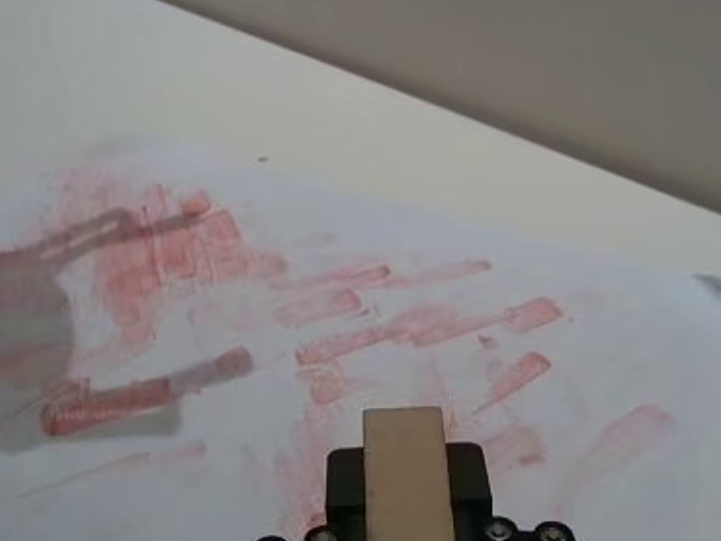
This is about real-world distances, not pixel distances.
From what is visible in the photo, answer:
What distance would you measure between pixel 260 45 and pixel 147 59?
0.208ft

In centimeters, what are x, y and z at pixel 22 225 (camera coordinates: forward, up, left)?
(32.7, 1.9, 14.2)

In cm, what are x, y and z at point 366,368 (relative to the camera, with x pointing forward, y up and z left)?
(26.4, -3.3, -0.2)

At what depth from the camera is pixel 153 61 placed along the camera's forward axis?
1.412 feet

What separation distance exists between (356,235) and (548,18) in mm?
129

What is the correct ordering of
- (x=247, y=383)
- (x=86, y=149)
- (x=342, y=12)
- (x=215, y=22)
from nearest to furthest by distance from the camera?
(x=247, y=383), (x=86, y=149), (x=342, y=12), (x=215, y=22)

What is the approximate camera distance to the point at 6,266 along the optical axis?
0.31 meters

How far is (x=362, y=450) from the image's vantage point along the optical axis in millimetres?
164

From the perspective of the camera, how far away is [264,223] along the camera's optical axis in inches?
12.72

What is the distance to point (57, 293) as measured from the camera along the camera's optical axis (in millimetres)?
296

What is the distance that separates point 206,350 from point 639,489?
15.0 cm

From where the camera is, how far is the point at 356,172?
346 mm

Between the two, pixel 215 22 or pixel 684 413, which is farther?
pixel 215 22

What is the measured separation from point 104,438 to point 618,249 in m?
0.20

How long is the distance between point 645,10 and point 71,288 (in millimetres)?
251

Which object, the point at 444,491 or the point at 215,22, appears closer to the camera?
the point at 444,491

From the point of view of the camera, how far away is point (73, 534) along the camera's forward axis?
22.2 cm

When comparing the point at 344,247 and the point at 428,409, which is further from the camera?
the point at 344,247

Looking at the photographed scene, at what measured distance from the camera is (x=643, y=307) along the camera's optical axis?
0.911ft

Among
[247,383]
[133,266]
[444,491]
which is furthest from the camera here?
[133,266]

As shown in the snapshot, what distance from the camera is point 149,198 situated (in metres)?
0.34

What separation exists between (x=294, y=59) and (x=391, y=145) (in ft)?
0.33

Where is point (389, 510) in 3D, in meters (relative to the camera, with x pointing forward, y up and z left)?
(0.150, -0.047, -0.006)
